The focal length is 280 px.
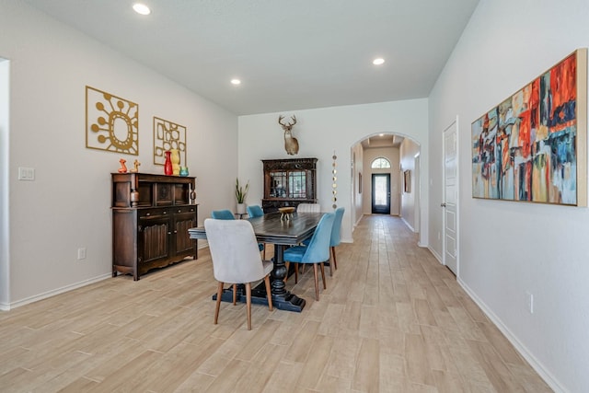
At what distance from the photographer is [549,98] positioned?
1.57 metres

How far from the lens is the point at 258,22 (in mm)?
2996

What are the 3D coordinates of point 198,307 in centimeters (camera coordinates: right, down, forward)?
(-92, 106, 265)

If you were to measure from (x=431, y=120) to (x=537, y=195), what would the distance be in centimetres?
391

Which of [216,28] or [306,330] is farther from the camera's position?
[216,28]

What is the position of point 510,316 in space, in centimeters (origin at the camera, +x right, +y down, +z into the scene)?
(160, 89, 206)

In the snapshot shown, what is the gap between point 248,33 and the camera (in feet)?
10.5

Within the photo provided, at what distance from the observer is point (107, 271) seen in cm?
353

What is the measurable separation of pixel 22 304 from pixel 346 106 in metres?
5.76

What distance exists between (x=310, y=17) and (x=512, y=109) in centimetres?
209

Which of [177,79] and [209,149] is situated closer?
[177,79]

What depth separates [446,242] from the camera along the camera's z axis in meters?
3.96

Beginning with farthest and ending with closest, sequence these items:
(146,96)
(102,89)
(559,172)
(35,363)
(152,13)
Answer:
(146,96) > (102,89) > (152,13) > (35,363) > (559,172)

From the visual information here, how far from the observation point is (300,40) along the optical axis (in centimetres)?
337

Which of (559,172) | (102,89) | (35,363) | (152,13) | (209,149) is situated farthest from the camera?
(209,149)

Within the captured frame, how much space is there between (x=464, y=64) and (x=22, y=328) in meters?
4.91

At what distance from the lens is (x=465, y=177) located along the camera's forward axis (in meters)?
3.12

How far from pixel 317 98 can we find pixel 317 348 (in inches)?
182

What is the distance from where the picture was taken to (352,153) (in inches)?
243

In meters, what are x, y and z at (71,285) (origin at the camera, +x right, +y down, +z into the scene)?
(-2.50, 1.00, 3.11)

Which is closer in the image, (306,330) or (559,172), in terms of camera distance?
(559,172)

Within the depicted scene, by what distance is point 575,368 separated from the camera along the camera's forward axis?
4.58 ft

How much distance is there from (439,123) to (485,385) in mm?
3810
